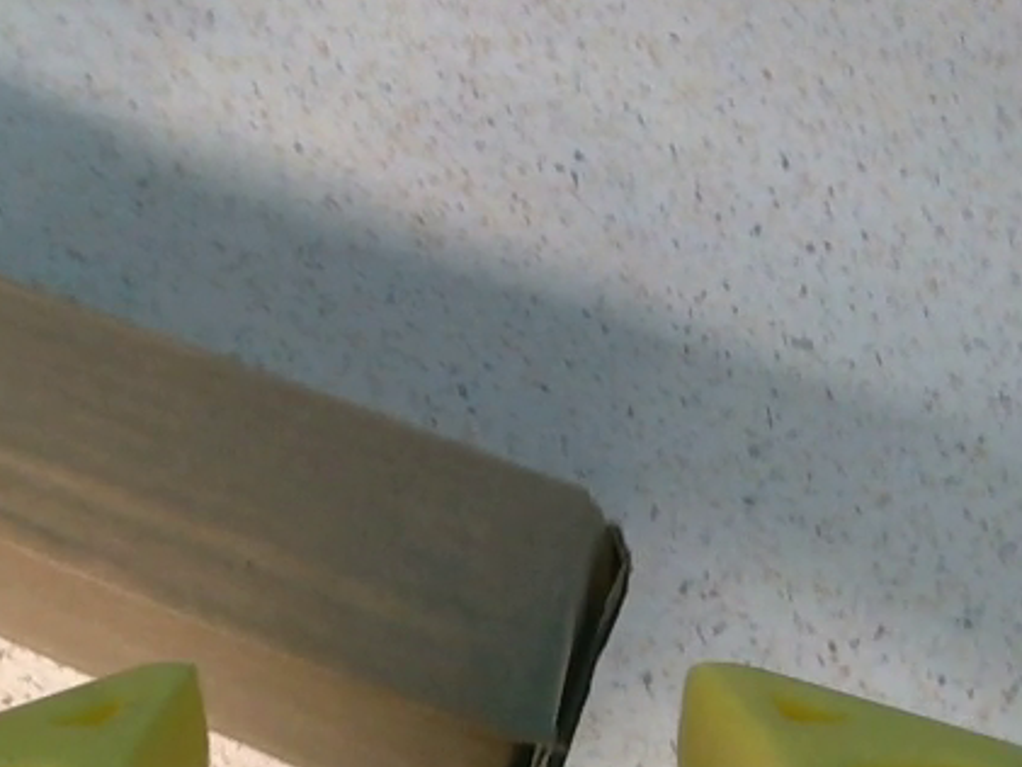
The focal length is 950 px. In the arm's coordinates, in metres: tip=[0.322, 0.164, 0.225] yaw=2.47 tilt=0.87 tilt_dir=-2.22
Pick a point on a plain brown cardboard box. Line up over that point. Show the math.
Plain brown cardboard box: at (389, 600)
Spot straight below the gripper: (451, 723)
Gap right in the image ≈ -0.009 m
Gap up in the image ≈ 0.017 m
Image right, in the arm's axes = (cos(yaw), sin(yaw)) = (cos(2.47), sin(2.47)) = (-0.783, 0.622)
Image up, in the arm's axes = (-sin(yaw), cos(yaw)) = (-0.622, -0.783)
Move = gap right · image right + gap up · image up = -0.009 · (-0.783, 0.622) + 0.017 · (-0.622, -0.783) = (-0.004, -0.019) m
New position = tip + move = (0.322, 0.164) + (-0.004, -0.019) = (0.318, 0.145) m
Distance to move = √((-0.004)² + (-0.019)²) = 0.019 m
Lined up to begin with (within 0.02 m)? 0.019 < 0.02, so yes
